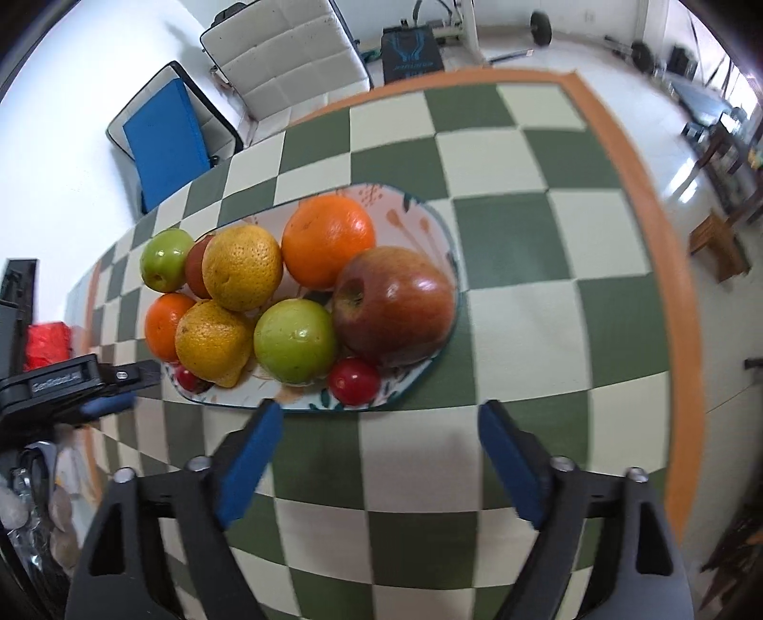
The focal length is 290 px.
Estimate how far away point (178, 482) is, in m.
0.061
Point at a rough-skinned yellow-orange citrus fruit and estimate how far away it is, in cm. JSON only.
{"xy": [213, 336], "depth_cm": 17.3}
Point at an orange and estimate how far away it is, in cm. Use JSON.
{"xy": [329, 229], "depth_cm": 16.5}
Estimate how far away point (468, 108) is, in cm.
21.9
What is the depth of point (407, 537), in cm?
17.1
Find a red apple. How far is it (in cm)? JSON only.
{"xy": [393, 315], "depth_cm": 13.2}
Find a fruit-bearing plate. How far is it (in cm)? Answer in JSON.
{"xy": [404, 220], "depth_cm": 19.3}
